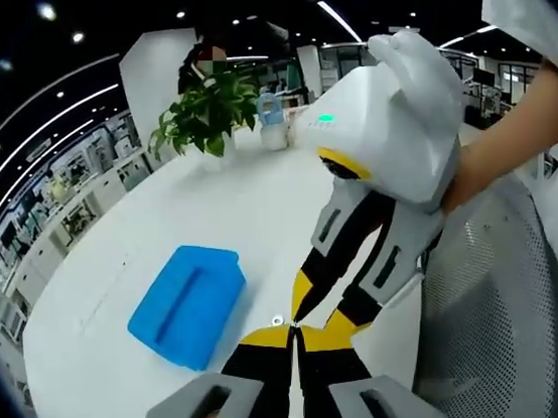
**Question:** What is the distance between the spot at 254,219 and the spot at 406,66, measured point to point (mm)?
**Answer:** 393

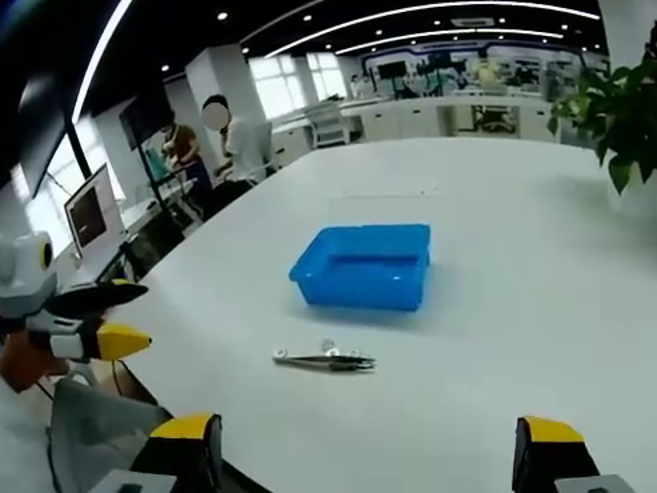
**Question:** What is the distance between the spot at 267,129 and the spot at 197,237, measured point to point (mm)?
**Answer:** 1784

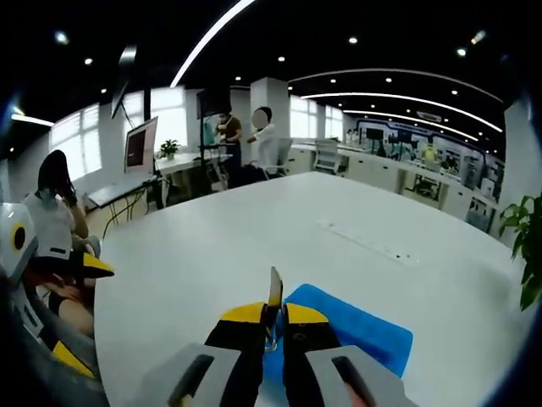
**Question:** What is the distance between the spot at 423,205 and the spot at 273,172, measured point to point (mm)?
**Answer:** 1693

